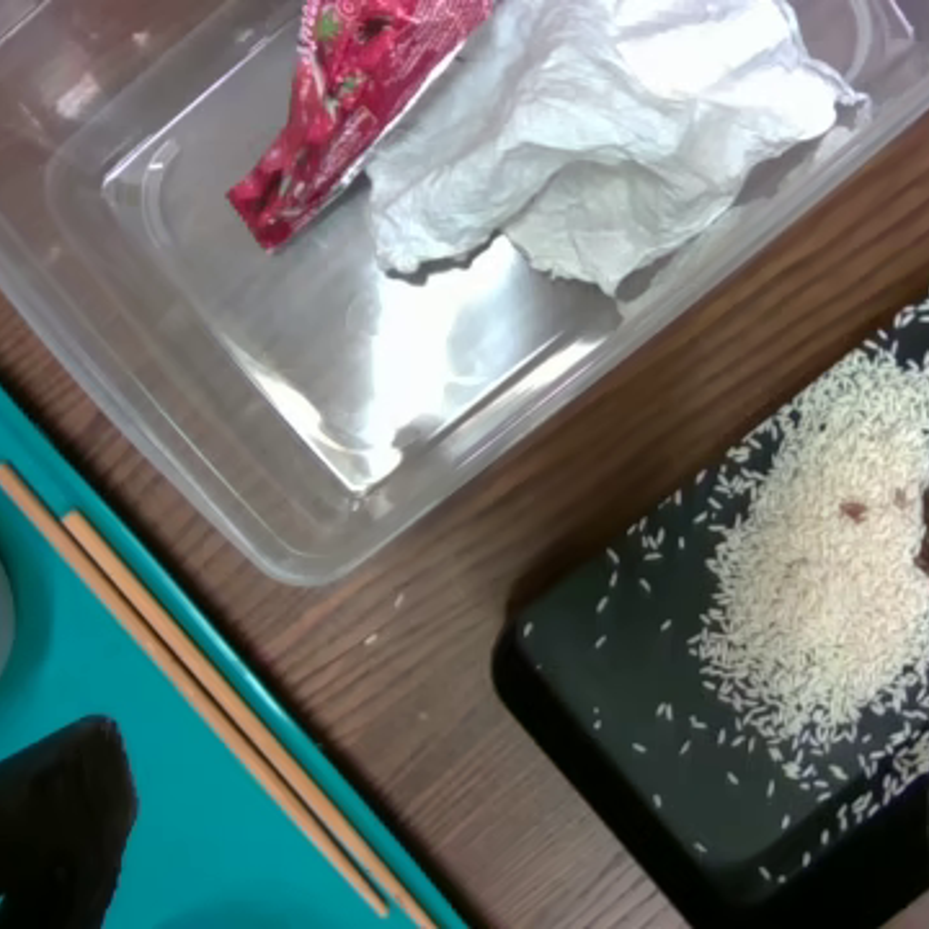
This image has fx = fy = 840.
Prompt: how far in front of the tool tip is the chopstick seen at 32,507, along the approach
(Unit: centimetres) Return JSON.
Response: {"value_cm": 21.6}

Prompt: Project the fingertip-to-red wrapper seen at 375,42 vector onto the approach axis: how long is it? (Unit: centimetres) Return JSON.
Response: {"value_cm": 24.8}

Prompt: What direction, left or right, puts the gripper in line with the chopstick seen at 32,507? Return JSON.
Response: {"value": "left"}

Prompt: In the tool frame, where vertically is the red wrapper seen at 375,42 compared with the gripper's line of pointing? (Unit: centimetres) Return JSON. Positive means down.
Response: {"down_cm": -8.3}

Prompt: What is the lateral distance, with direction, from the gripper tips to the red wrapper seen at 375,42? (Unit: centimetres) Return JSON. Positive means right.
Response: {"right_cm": -5.4}

